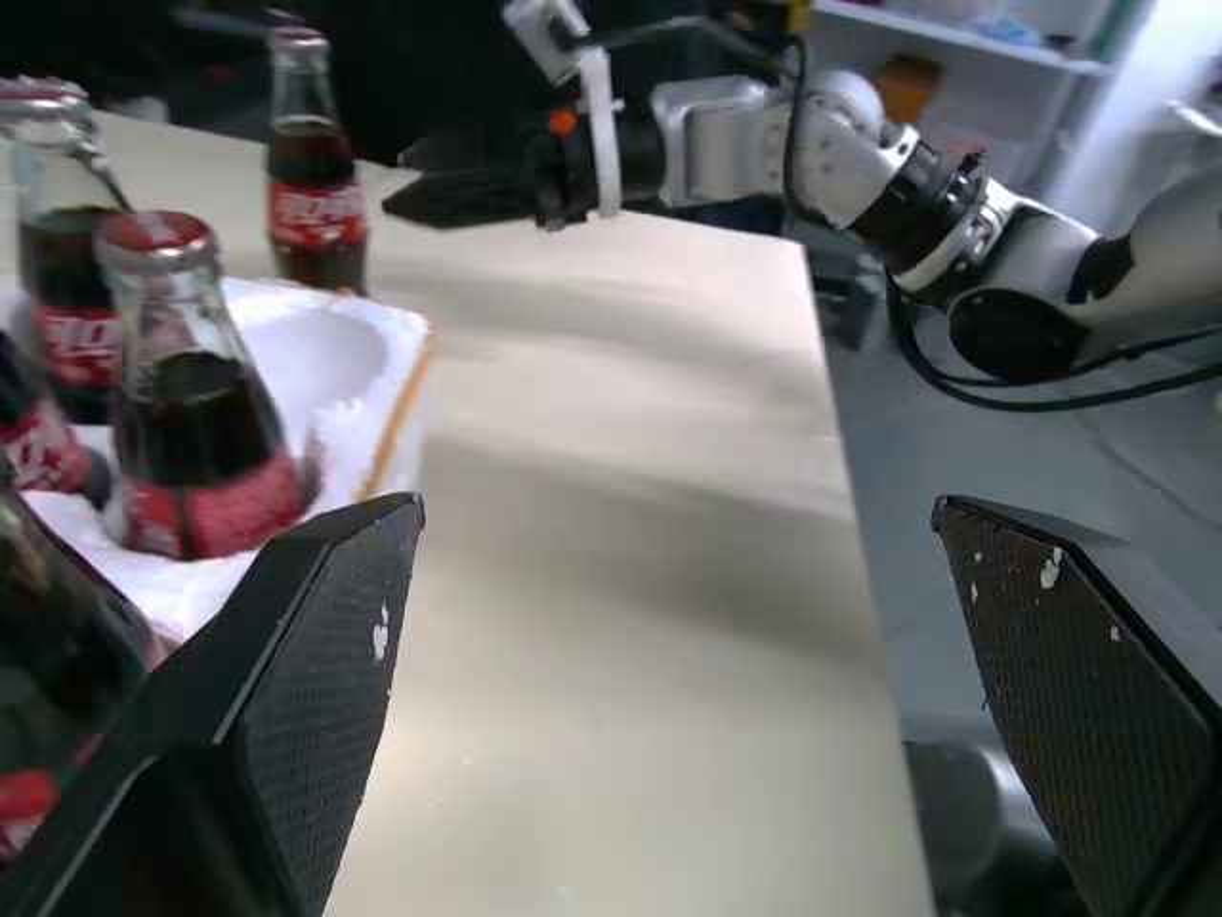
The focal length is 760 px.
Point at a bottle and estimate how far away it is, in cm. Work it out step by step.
Location: (316, 205)
Edge pixels: (267, 162), (353, 159)
Size in the image = sqrt((353 - 267)**2 + (162 - 159)**2) = 86 px
Physical size ~ 4.4 cm
Distance from the camera = focal length * physical size / size in the image = 760 * 4.4 / 86 = 38.9 cm
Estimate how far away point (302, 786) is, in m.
0.065
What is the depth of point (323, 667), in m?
0.069
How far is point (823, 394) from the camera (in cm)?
51.7
